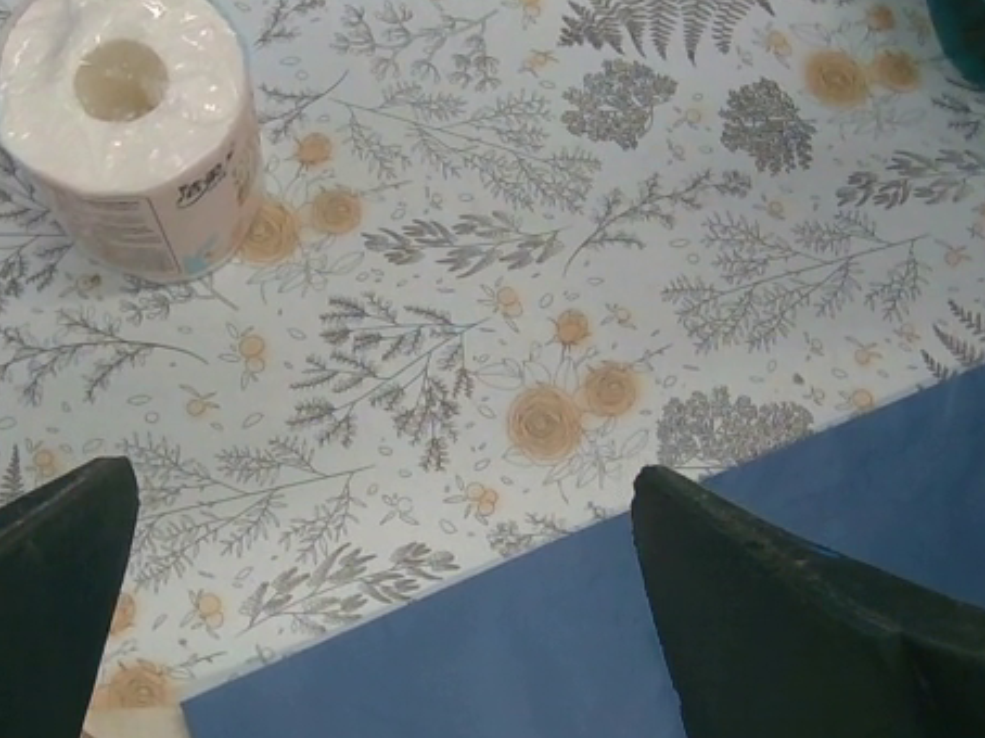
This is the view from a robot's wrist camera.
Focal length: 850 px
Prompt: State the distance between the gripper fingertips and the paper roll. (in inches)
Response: Around 11.1 inches

